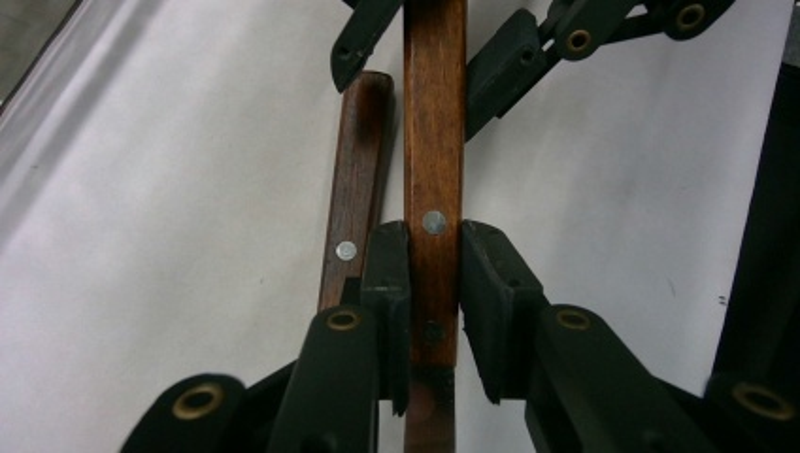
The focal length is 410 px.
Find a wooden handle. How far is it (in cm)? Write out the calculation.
Position in the image: (368, 100)
Edge pixels: (333, 188), (382, 194)
Apparent size = sqrt((382 - 333)^2 + (194 - 188)^2) = 49 px
True size: about 1.6 cm
Distance from the camera = focal length * true size / apparent size = 410 * 1.6 / 49 = 13.4 cm
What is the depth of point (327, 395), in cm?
5.1
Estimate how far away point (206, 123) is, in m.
0.14
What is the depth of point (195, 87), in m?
0.14
